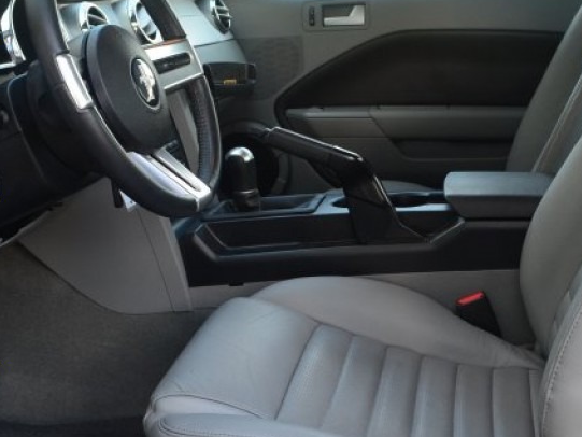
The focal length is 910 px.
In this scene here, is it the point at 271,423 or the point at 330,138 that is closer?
the point at 271,423

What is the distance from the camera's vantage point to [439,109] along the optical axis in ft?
9.11

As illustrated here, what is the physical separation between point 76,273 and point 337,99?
1173mm

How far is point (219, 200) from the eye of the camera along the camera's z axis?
81.1 inches

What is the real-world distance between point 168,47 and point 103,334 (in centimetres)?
71

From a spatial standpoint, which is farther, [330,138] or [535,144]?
[330,138]

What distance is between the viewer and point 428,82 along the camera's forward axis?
2775mm

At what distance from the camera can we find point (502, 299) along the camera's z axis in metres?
1.79

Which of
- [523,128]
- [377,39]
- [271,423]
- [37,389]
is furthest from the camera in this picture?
[377,39]

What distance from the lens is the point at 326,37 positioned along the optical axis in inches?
111

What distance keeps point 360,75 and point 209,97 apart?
48.2 inches

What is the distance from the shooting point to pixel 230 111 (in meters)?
2.89

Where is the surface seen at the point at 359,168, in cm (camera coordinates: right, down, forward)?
(14, -10, 182)

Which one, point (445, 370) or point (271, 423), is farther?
point (445, 370)

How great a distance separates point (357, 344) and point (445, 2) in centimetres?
152

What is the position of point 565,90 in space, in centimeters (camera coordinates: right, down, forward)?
(69, -32, 225)

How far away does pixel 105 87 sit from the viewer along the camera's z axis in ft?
4.27

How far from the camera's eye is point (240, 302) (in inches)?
62.5

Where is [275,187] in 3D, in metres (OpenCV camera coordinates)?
(-0.05, -0.10, 2.91)

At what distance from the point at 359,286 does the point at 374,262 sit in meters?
0.16

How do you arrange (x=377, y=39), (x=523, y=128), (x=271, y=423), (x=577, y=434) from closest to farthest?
1. (x=577, y=434)
2. (x=271, y=423)
3. (x=523, y=128)
4. (x=377, y=39)

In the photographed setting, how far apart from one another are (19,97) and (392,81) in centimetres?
157

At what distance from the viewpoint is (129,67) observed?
1.36 metres
